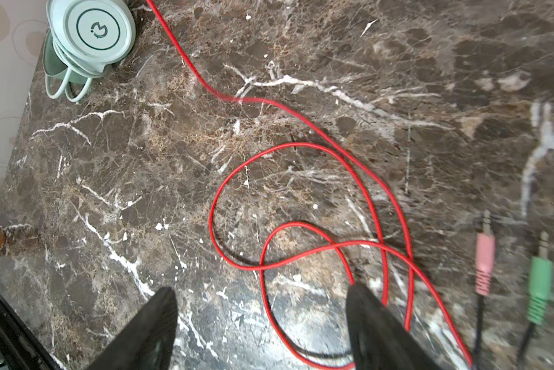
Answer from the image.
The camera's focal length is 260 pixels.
1. For the shortest reach from an image edge to the pink plug located at x=484, y=262, should the arm enter from the right or left edge?
right
2. If the pink plug located at x=484, y=262 were pushed a little toward the left edge of the frame, would it get farther from the centre?
no
